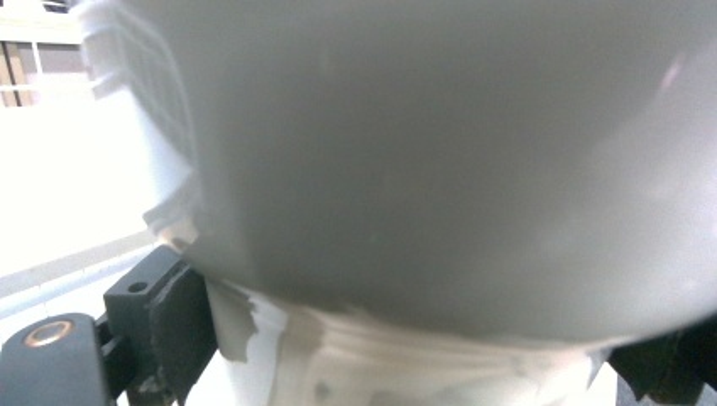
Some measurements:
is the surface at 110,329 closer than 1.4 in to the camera Nope.
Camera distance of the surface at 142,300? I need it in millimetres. 64 mm.
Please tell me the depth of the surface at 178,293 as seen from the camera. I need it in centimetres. 7.1 cm.
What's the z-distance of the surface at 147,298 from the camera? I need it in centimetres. 6.5 cm.
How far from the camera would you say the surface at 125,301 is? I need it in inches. 2.6 in.
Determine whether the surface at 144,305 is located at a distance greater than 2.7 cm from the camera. Yep.
